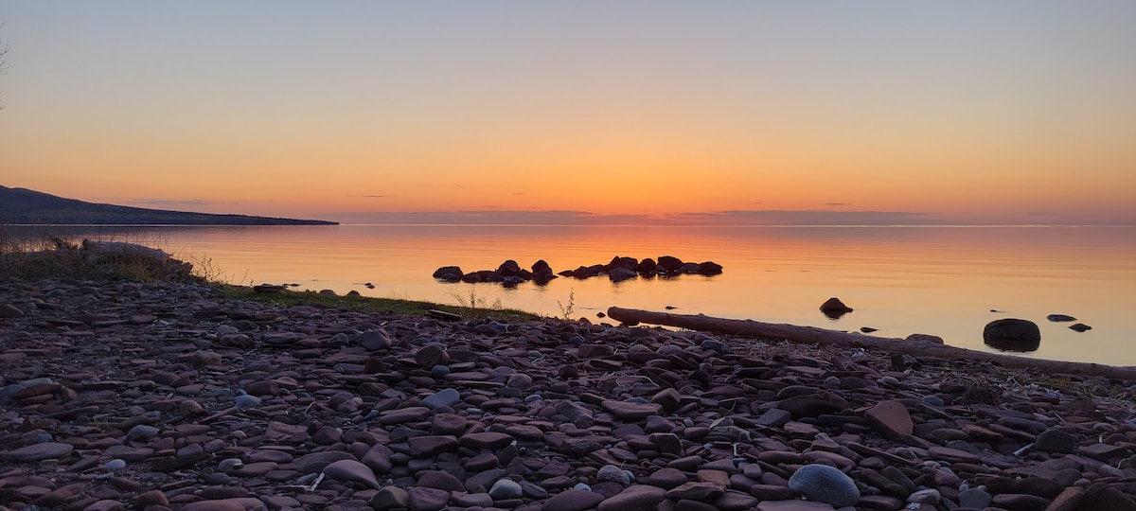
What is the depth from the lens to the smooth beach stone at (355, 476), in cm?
388.1
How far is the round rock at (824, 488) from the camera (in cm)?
372.9
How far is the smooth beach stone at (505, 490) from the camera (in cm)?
371.3
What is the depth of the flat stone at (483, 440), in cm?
434.4
